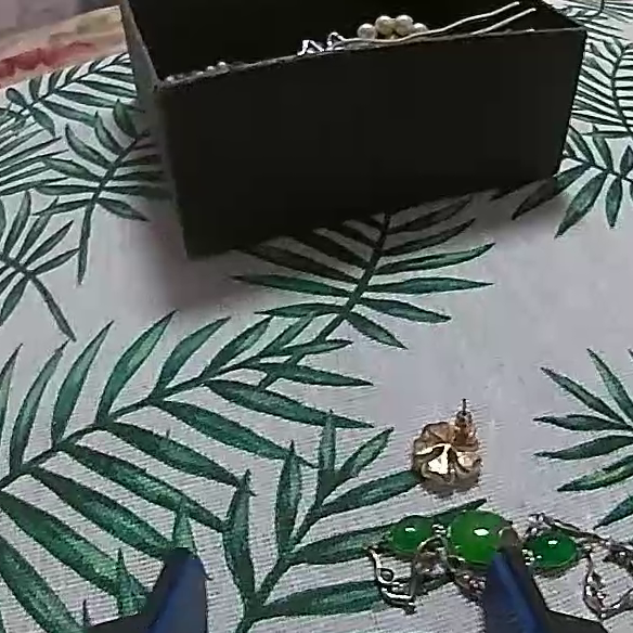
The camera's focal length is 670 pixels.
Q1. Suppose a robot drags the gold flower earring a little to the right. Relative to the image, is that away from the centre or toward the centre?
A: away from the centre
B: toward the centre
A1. A

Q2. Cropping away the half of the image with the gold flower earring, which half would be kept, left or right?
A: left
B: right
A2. A

